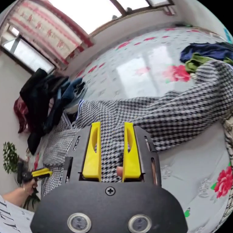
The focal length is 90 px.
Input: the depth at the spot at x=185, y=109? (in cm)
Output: Somewhere near 20.8 centimeters.
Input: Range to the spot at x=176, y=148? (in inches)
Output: That's 9.5 inches.
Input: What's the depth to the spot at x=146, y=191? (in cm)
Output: Approximately 3.9 centimeters.
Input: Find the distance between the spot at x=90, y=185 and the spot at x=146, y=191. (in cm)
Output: It's about 3.6 centimeters.
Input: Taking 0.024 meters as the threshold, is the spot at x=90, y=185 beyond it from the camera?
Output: Yes
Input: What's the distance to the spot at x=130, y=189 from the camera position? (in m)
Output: That's 0.041 meters.
